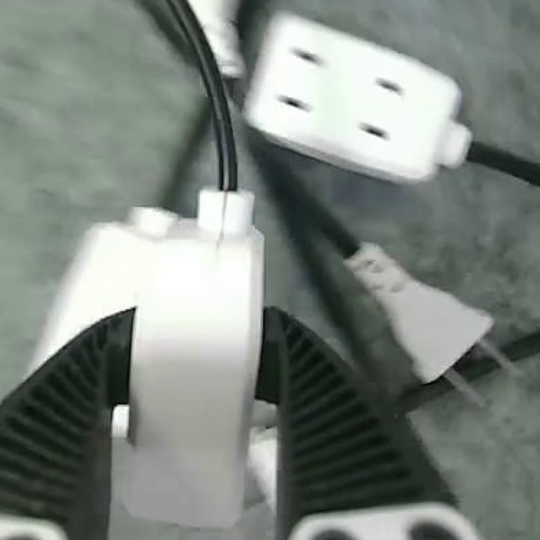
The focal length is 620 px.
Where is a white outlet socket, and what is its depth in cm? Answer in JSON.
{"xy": [354, 91], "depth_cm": 15.9}
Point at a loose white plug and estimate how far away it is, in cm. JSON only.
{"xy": [424, 332], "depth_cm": 17.0}
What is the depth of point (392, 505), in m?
0.082
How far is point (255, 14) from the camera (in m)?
0.174
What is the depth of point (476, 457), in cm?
18.0
